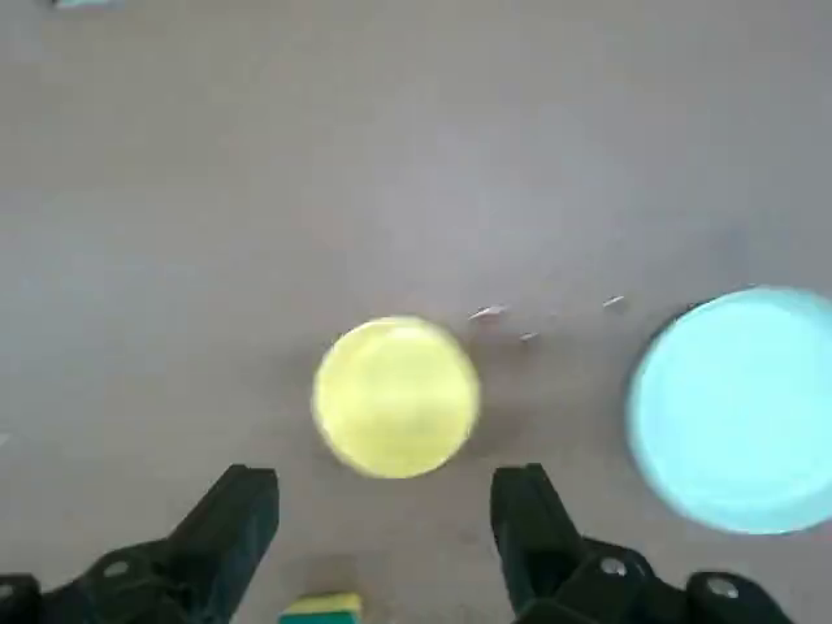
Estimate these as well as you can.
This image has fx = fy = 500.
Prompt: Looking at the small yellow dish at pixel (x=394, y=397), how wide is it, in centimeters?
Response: roughly 12.4 centimeters

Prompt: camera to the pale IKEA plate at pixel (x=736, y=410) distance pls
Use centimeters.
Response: Estimated at 38.3 centimeters.

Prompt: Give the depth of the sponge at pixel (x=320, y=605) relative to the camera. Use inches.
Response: It's about 16.5 inches away.

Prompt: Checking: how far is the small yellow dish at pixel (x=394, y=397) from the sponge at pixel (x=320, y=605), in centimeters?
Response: approx 18.9 centimeters

